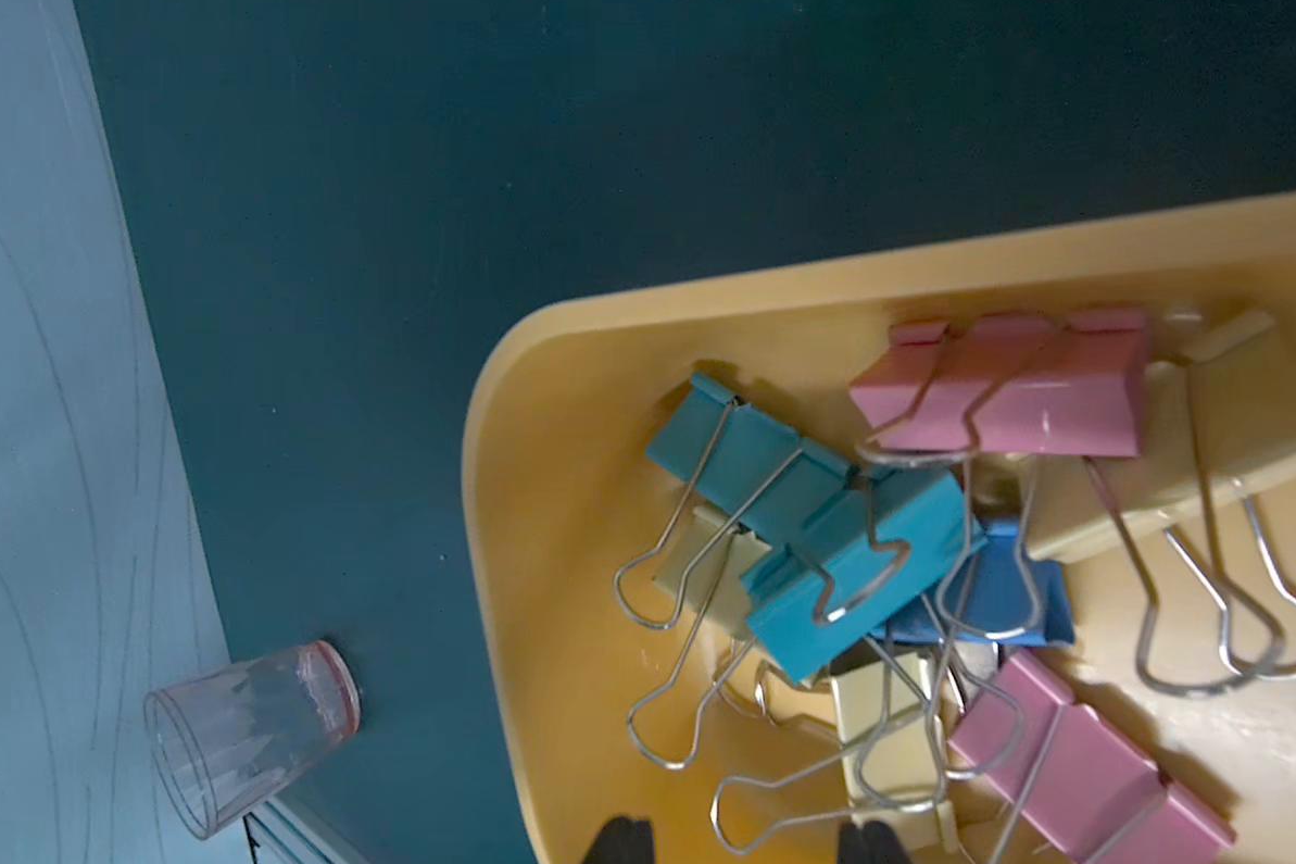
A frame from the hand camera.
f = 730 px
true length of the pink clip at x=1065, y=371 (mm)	52
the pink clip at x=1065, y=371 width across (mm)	27
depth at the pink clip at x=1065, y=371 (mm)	130
